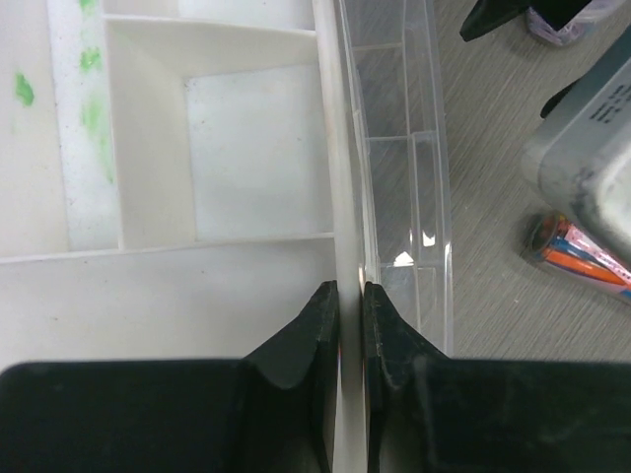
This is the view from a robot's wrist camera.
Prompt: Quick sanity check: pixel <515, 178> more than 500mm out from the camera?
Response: no

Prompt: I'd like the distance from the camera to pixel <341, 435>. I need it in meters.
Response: 0.126m

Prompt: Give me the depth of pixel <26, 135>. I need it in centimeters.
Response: 20.1cm

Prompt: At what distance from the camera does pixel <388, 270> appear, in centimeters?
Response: 34.6cm

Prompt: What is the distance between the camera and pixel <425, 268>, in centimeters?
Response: 34.1cm

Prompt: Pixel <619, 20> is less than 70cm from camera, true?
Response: yes

